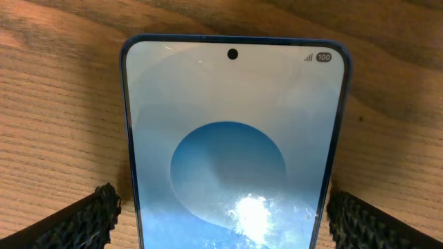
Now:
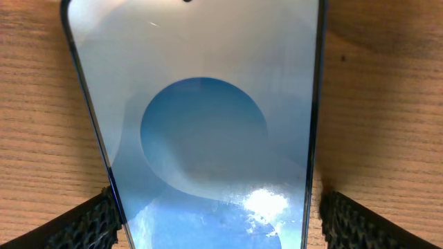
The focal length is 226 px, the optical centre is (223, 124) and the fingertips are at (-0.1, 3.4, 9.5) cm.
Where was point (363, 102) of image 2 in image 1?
[374, 158]
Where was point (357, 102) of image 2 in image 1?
[369, 158]
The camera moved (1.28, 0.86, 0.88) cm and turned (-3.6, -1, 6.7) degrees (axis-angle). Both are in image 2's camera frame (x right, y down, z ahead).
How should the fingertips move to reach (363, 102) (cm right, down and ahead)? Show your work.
Same point in image 1: (374, 158)
Lens distortion: small
Without the rotation = (374, 158) rotated by (3.6, 1, -6.7) degrees = (381, 126)
Parallax in y = 126 - 102 = 24 px
Pixels from centre = 126 - 124 = 2 px
Depth = (focal length × move down - pixels from centre × move ahead) / parallax = (226 × 0.86 - 2 × 0.88) / 24 = (194.36 - 1.76) / 24 = 192.6 / 24 = 8.0 cm
Right of the camera = (x - centre x) × depth / focal length = (363 - 223) × 8.0 / 226 = 5.0 cm
Down from the camera = (y - centre y) × depth / focal length = (102 - 124) × 8.0 / 226 = -0.8 cm
Offset = (right, down, depth) - fingertips = (5.0, -0.8, 8.0) - (-0.1, 3.4, 9.5) = (5.1, -4.2, -1.5) cm
Between the fingers? no
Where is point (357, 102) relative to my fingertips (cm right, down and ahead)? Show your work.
Same point in image 1: (369, 158)
Lens distortion: small
Without the rotation = (369, 158) rotated by (3.6, 1, -6.7) degrees = (376, 126)
Parallax in y = 126 - 102 = 24 px
Pixels from centre = 126 - 124 = 2 px
Depth = (focal length × move down - pixels from centre × move ahead) / parallax = (226 × 0.86 - 2 × 0.88) / 24 = (194.36 - 1.76) / 24 = 192.6 / 24 = 8.0 cm
Right of the camera = (x - centre x) × depth / focal length = (357 - 223) × 8.0 / 226 = 4.7 cm
Down from the camera = (y - centre y) × depth / focal length = (102 - 124) × 8.0 / 226 = -0.8 cm
Offset = (right, down, depth) - fingertips = (4.7, -0.8, 8.0) - (-0.1, 3.4, 9.5) = (4.8, -4.2, -1.5) cm
Between the fingers? no
